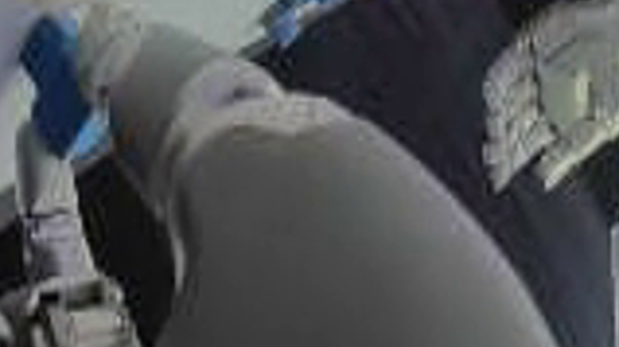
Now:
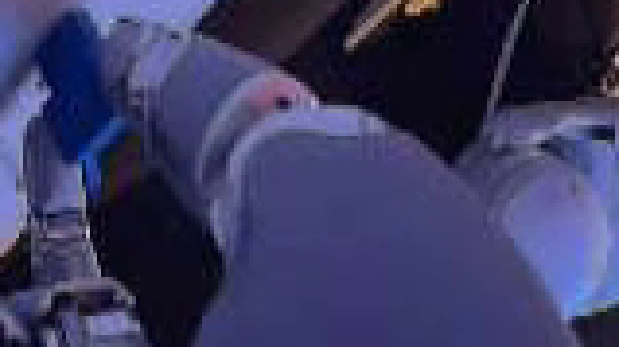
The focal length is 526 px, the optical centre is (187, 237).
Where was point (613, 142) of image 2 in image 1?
out of view
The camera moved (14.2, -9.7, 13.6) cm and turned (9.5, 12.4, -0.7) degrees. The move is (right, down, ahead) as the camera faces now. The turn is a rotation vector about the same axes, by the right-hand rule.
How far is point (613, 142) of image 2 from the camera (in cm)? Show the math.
Same point in image 1: out of view, so can't triangulate
Estimated depth ≈ 24.8 cm
